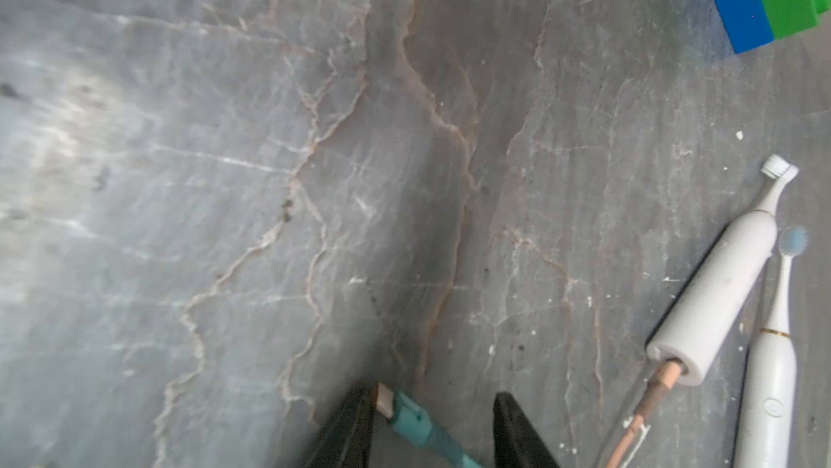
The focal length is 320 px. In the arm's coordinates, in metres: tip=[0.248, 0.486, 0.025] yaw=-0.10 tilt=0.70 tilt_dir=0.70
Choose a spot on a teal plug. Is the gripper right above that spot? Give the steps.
Teal plug: pixel (411, 422)
Spot straight below the gripper: (423, 391)
Gap right in the picture: about -0.006 m
Gap up in the picture: about -0.006 m
Picture right, in the arm's axes = (cos(yaw), sin(yaw)) = (cos(-0.10), sin(-0.10)) = (0.995, -0.100)
Picture up, in the arm's axes = (-sin(yaw), cos(yaw)) = (0.100, 0.995)
Move = gap right * picture right + gap up * picture up = -0.006 * (0.995, -0.100) + (-0.006) * (0.100, 0.995) = (-0.007, -0.005) m
New position = tip + move = (0.248, 0.486) + (-0.007, -0.005) = (0.241, 0.481) m
Distance to move = sqrt((-0.007)^2 + (-0.005)^2) = 0.009 m
Lined up (within 0.02 m)? 0.009 < 0.02, so yes
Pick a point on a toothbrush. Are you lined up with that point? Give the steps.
Toothbrush: pixel (766, 414)
Spot straight below the gripper: (423, 391)
Gap right in the picture: about 0.249 m
Gap up in the picture: about -0.062 m
Picture right, in the arm's axes = (cos(yaw), sin(yaw)) = (cos(-0.10), sin(-0.10)) = (0.995, -0.100)
Picture up, in the arm's axes = (-sin(yaw), cos(yaw)) = (0.100, 0.995)
Move = gap right * picture right + gap up * picture up = 0.249 * (0.995, -0.100) + (-0.062) * (0.100, 0.995) = (0.242, -0.087) m
New position = tip + move = (0.248, 0.486) + (0.242, -0.087) = (0.490, 0.399) m
Distance to move = sqrt(0.242^2 + (-0.087)^2) = 0.257 m
Lined up (within 0.02 m)? 0.257 >= 0.02, so no
